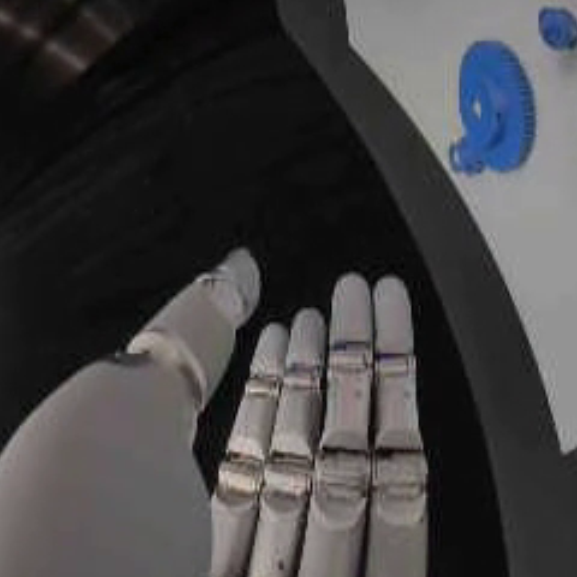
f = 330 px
**How far is pixel 323,102 from me, looking through this camera, in inches? Leave out the unit.**
39.2

**Pixel 169,203 — depth, in inches? Leave out the unit.**
36.5

**What's the distance from my viewpoint to pixel 140,263, in inches? Leave out the unit.**
33.7

**In this picture, how far from the camera is pixel 417,179, in inches? Leave out the unit.**
13.7

